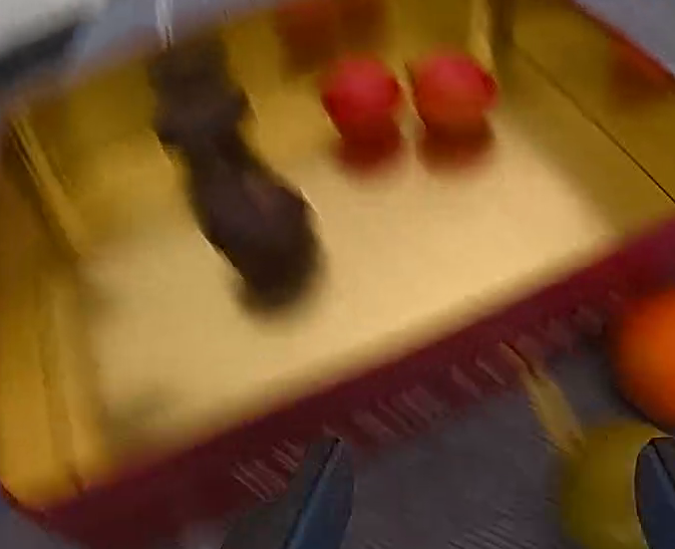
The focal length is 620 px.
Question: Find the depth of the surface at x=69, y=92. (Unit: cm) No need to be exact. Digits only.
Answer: 23

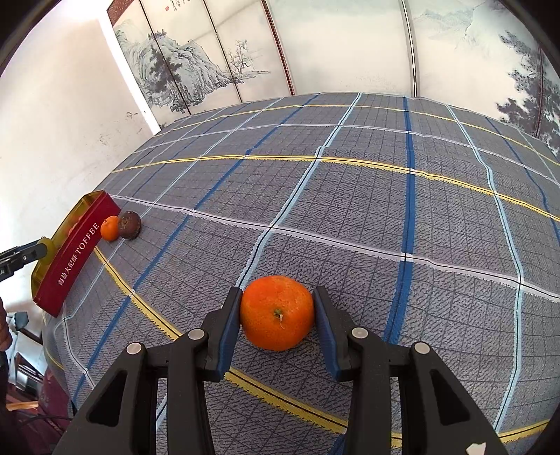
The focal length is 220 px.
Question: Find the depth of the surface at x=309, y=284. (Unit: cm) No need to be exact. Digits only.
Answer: 14

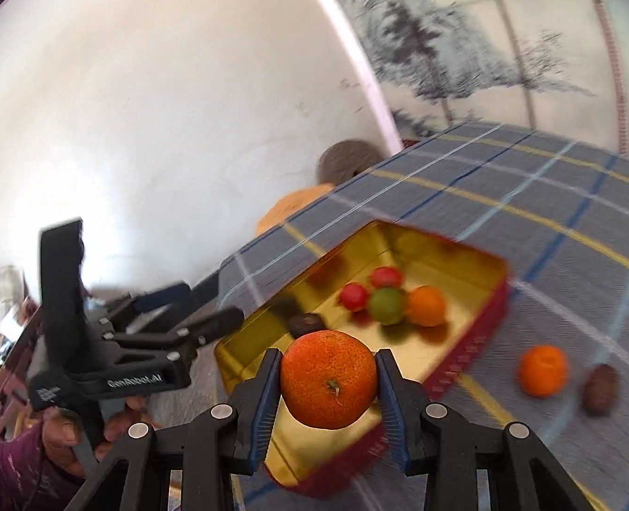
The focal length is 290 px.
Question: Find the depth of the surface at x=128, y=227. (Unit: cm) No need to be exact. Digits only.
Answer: 146

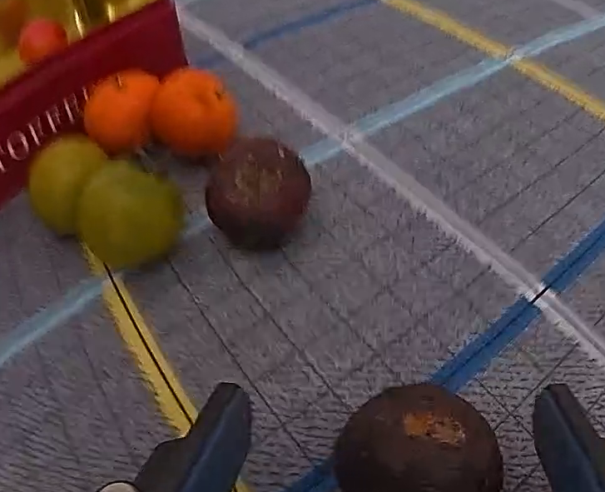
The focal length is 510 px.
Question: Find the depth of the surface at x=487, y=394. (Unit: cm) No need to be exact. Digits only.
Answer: 13

